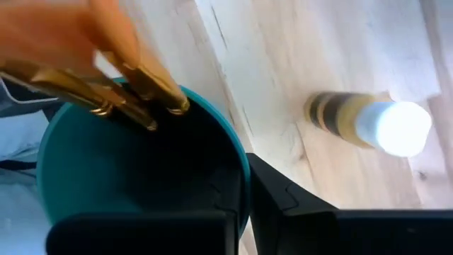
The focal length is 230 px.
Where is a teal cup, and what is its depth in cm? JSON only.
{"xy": [117, 167], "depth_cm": 12.0}
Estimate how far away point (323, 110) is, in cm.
17.0
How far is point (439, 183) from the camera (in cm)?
22.0
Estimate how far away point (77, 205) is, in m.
0.105
